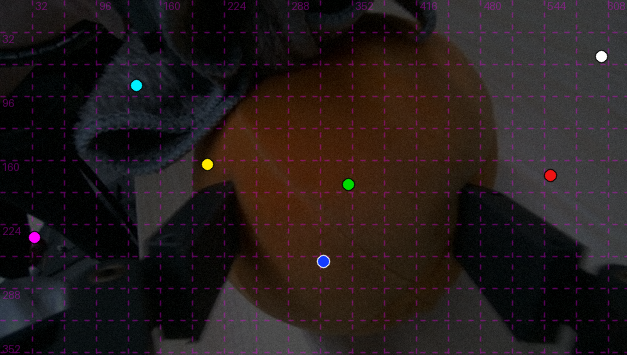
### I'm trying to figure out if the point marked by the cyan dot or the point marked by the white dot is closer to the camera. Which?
The point marked by the cyan dot

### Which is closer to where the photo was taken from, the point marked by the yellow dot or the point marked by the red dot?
The point marked by the yellow dot

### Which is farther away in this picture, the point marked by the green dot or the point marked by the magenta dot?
The point marked by the magenta dot

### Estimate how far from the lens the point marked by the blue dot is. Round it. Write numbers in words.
Nine centimetres

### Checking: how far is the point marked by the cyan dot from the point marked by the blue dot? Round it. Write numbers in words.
Seven centimetres

